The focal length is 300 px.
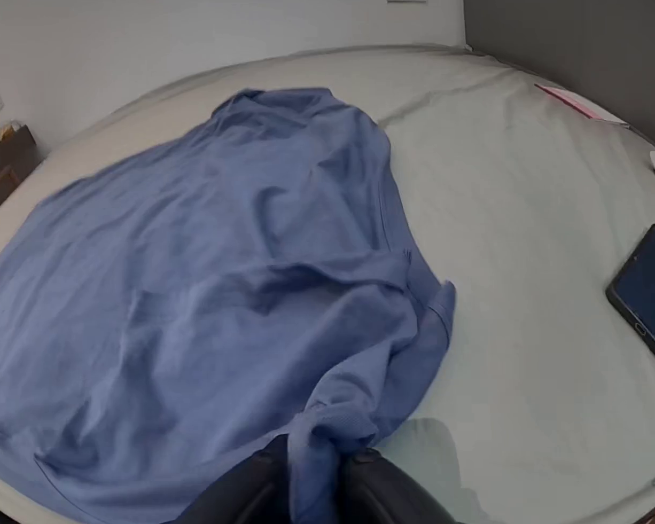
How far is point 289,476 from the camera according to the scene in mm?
72

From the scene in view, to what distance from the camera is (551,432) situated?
106 millimetres

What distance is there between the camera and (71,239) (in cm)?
28.2

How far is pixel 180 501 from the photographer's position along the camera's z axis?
3.77 inches

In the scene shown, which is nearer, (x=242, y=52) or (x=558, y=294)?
(x=558, y=294)

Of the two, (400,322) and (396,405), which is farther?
(400,322)

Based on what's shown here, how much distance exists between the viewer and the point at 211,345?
0.512 feet

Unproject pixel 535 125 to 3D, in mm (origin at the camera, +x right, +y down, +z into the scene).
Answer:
(296, -210, 350)

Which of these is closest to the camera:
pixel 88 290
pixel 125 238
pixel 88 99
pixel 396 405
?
pixel 396 405

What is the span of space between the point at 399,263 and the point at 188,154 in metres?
0.327

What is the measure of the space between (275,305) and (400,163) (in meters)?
0.185

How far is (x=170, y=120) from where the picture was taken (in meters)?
0.583

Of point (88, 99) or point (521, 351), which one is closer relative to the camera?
point (521, 351)

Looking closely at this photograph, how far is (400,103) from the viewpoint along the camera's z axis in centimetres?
41.0

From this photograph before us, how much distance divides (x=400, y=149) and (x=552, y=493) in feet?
0.999

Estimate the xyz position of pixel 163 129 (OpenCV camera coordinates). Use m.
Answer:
(-0.332, -0.287, 0.539)

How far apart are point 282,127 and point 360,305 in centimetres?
28.6

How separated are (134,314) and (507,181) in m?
0.320

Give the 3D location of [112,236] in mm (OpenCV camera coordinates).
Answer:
(-213, -33, 254)

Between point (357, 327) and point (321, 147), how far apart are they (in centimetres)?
21.0

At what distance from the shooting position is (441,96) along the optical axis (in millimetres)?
437

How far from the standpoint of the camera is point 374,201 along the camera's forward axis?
0.737 ft

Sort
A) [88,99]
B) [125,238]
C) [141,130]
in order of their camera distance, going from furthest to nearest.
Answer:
[88,99] > [141,130] > [125,238]
